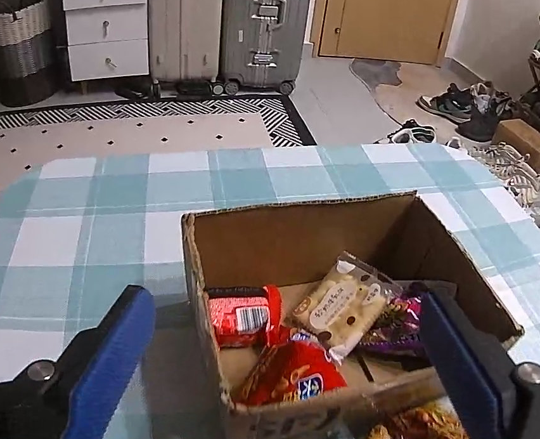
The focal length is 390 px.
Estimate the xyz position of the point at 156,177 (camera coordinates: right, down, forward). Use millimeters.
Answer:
(-139, -50, 463)

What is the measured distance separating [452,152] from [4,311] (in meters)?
0.64

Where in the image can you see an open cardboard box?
(296, 208)

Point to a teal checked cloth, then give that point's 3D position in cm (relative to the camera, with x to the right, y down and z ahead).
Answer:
(75, 231), at (-20.9, 1.7, 38.2)

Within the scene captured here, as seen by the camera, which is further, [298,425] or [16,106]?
[16,106]

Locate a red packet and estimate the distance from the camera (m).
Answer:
(241, 313), 0.295 m

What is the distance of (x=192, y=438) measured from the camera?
0.818 feet

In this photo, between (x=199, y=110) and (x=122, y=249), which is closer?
(x=122, y=249)

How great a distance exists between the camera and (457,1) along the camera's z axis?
6.467 ft

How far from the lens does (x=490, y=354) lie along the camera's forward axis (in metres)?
0.08

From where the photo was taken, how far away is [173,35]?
1397mm

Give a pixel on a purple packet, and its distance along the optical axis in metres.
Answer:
(394, 326), 0.286 metres

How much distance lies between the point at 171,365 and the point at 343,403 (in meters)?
0.16

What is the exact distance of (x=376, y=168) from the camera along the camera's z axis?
0.52 meters

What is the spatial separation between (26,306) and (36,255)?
0.06 metres

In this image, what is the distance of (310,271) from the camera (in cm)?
34.7

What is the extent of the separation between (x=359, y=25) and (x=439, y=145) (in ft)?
5.72

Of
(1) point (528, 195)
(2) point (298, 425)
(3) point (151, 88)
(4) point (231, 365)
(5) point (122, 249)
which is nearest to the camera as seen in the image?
(2) point (298, 425)

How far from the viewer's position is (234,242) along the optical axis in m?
0.30

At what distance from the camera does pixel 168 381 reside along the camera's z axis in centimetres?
28.1

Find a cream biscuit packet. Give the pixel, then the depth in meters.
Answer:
[342, 300], 0.307 meters

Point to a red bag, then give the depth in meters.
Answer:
[296,378], 0.231 meters

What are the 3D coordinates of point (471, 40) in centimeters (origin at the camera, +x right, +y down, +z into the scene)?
(126.2, -110.0, 202.4)
